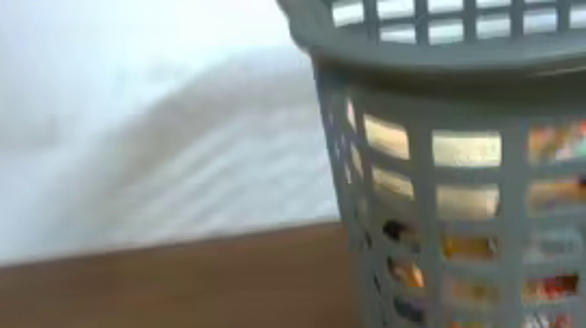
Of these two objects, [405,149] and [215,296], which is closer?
[405,149]

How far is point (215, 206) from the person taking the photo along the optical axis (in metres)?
0.687

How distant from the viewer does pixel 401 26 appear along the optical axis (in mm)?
501

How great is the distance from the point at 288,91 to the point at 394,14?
16.8cm

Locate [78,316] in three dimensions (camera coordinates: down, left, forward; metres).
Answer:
(0.128, 0.179, 0.595)

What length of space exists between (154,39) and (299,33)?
0.373m

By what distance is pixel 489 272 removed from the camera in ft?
0.925

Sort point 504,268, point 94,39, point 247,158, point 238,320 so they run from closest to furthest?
point 504,268 < point 238,320 < point 94,39 < point 247,158

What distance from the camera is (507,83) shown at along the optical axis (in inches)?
9.32

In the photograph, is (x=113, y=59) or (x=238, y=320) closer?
(x=238, y=320)

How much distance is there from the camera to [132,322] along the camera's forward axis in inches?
22.74

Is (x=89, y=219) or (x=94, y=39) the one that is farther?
(x=89, y=219)

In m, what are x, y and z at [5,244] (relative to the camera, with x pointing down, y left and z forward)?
(0.077, 0.274, 0.678)

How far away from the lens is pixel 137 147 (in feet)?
2.150

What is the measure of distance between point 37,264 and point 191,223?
0.150m

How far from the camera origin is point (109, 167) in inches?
25.97

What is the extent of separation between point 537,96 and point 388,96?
52 mm

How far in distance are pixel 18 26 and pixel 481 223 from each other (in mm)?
473

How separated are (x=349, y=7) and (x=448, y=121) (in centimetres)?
26.4

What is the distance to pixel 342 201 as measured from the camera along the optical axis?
1.390ft

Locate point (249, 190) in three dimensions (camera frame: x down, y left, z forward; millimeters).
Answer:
(26, 42, 684)

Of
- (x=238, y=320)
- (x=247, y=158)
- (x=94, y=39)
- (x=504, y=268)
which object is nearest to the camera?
(x=504, y=268)

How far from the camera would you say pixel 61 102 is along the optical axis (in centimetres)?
63.1
